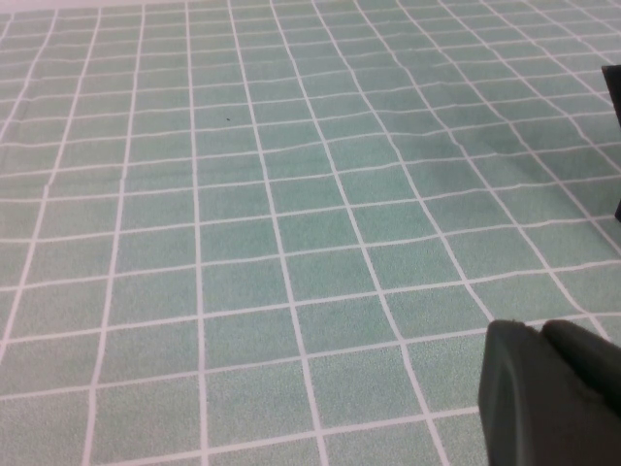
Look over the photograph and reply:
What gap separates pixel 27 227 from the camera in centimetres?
36.1

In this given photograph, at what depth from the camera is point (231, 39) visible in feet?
1.96

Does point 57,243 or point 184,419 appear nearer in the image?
point 184,419

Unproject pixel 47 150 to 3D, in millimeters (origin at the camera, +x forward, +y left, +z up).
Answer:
(432, 189, 69)

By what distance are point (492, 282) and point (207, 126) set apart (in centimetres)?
25.2

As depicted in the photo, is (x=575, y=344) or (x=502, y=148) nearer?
(x=575, y=344)

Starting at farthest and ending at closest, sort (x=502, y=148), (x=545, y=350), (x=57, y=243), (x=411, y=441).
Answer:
(x=502, y=148), (x=57, y=243), (x=411, y=441), (x=545, y=350)

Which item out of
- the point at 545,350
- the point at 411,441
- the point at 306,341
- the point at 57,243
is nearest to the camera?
the point at 545,350

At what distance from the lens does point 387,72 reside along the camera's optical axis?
1.742 ft

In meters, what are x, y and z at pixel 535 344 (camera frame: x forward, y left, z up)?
(0.100, -0.038, -0.017)

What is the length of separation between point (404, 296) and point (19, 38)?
511 mm

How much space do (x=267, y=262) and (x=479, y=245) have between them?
12.4 cm

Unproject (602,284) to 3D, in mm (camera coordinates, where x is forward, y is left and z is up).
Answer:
(316, -157, -21)

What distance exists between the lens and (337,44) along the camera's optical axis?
58.3 cm

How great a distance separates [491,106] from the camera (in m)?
0.48

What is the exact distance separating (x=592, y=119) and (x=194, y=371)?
362 mm

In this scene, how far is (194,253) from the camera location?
341 millimetres

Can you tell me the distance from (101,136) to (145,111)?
0.05 meters

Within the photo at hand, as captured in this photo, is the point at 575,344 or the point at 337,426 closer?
the point at 575,344

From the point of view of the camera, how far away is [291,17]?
2.104ft

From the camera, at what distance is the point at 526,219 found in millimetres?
361

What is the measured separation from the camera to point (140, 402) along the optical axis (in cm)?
26.3
